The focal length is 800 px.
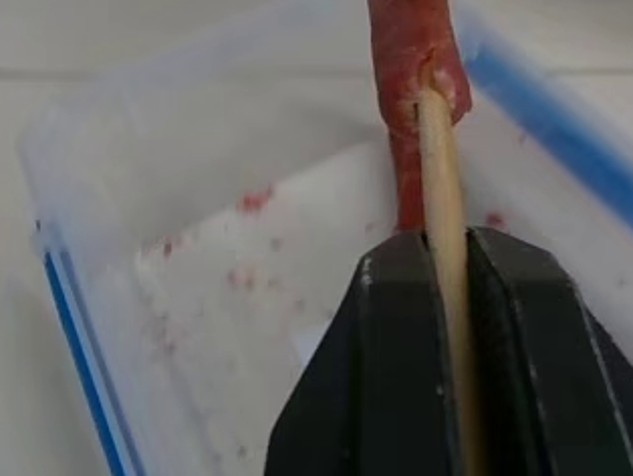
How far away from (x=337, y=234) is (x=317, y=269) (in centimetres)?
1.6

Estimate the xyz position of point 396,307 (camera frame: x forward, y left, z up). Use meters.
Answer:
(0.072, -0.007, -0.006)

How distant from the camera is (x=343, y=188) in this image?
300 millimetres

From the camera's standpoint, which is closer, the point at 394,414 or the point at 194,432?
the point at 394,414

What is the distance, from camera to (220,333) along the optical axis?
0.887ft

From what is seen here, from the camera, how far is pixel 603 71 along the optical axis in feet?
1.028

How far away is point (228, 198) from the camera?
31.0 centimetres

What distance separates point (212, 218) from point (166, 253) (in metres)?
0.022

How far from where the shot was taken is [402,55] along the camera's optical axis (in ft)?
0.427

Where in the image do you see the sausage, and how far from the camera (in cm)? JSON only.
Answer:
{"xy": [408, 5], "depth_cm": 14.0}

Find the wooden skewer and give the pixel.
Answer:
[450,309]

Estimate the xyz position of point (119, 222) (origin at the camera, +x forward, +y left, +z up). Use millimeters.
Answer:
(307, 75, 6)

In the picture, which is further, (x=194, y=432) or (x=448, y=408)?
(x=194, y=432)

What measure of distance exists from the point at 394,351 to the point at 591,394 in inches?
0.65

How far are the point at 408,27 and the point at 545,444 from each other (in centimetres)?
9.2

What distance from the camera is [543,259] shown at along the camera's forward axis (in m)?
0.078

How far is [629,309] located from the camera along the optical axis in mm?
237

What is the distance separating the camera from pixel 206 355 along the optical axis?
266mm
